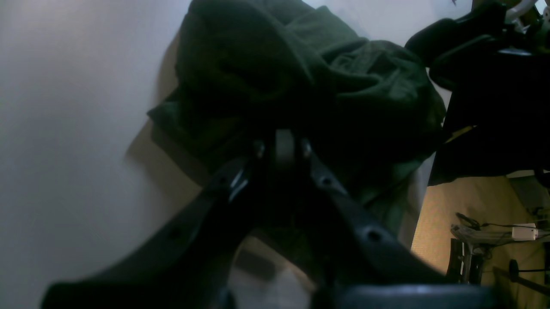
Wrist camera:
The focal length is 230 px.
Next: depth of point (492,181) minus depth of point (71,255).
~2160 mm.
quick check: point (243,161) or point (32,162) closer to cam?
Point (243,161).
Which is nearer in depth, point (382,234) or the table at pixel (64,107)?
Point (382,234).
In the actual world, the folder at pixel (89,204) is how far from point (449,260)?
Folder not visible.
